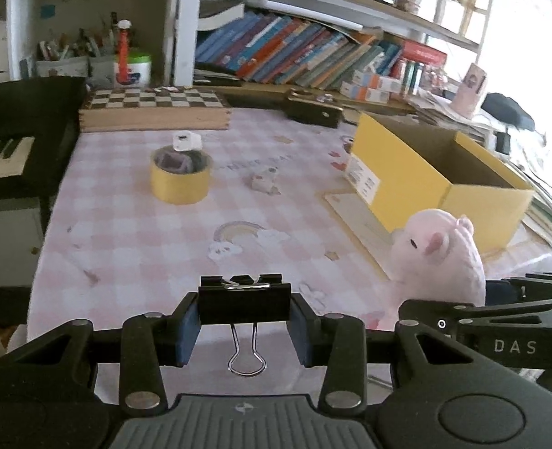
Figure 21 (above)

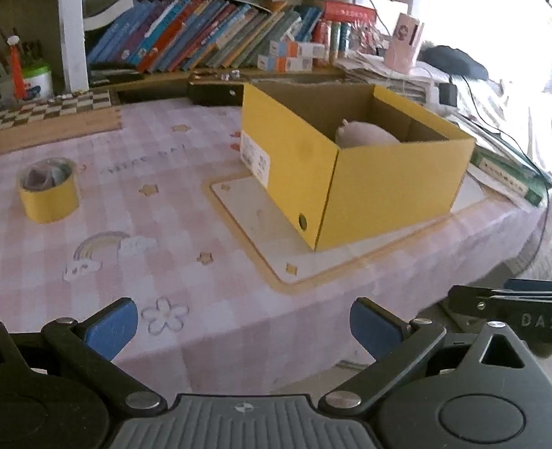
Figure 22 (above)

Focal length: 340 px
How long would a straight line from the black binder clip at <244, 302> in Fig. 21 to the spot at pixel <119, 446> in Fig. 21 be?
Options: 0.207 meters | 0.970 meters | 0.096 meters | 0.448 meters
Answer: 0.096 meters
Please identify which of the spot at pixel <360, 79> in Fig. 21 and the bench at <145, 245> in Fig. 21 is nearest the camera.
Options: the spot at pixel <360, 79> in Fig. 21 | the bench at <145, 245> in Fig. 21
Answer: the bench at <145, 245> in Fig. 21
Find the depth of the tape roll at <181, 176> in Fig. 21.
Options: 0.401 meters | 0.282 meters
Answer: 0.401 meters
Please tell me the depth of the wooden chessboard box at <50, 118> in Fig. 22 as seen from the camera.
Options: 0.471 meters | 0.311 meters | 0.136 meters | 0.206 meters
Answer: 0.471 meters
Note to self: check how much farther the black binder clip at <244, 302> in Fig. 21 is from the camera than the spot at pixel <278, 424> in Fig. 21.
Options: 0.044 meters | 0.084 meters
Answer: 0.084 meters
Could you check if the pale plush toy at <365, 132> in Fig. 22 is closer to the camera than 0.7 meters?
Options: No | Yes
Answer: Yes
